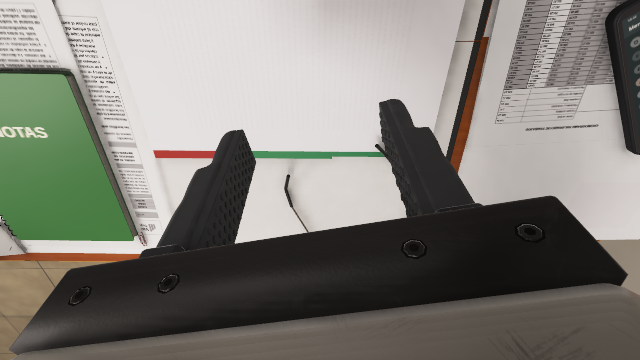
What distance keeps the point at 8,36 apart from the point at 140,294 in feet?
1.176

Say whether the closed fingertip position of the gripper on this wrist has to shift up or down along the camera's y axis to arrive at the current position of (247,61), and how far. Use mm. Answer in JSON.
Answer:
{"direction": "up", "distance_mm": 85}

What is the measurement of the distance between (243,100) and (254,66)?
0.035 meters

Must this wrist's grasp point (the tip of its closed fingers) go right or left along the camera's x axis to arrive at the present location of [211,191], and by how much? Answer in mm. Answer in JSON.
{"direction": "left", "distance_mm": 36}

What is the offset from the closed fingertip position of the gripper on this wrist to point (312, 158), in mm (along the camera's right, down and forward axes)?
(-5, -1, 192)

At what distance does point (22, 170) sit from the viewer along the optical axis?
1.127 feet

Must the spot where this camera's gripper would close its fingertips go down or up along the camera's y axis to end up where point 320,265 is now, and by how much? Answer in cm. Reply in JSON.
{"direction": "down", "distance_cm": 3.9}

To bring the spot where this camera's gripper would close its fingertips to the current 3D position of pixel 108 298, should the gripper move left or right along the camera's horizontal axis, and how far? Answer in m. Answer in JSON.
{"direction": "left", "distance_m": 0.041}

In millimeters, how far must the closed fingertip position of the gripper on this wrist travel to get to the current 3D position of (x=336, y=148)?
186

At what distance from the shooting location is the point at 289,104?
0.307 m

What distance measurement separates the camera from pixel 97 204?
36.9 cm

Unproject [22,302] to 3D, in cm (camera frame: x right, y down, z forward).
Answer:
(-161.2, 66.4, 169.6)

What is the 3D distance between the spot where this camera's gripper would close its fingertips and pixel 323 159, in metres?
0.200

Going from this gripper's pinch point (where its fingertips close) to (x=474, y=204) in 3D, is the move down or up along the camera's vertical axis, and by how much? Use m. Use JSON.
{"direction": "down", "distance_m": 0.029}

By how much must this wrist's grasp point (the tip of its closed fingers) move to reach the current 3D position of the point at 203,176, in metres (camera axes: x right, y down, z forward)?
(-0.042, 0.021, -0.031)

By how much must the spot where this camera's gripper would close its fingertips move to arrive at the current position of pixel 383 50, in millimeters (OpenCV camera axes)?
(60, -93, 128)

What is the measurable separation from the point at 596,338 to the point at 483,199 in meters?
0.380

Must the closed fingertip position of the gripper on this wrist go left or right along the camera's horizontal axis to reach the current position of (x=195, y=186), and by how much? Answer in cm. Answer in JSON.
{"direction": "left", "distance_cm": 4.3}

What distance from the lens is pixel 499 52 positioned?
289 millimetres

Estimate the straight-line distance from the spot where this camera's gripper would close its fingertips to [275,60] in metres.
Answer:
0.162
